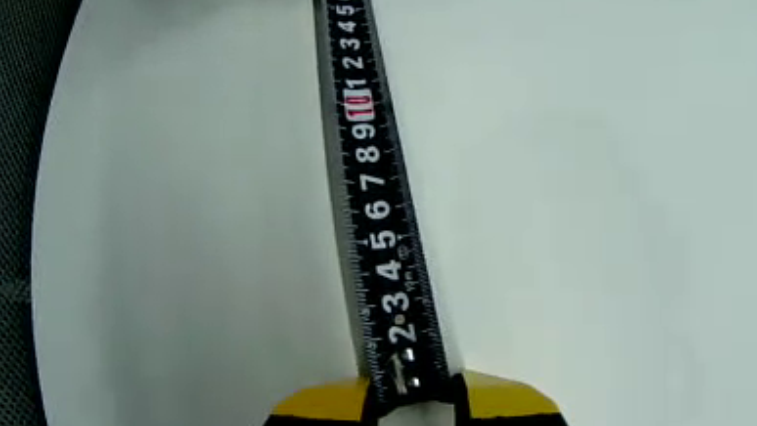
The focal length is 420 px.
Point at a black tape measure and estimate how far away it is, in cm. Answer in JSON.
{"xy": [390, 286], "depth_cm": 12.5}
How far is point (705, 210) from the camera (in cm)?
14.9
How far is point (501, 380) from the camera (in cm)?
9.9
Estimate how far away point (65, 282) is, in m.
0.136
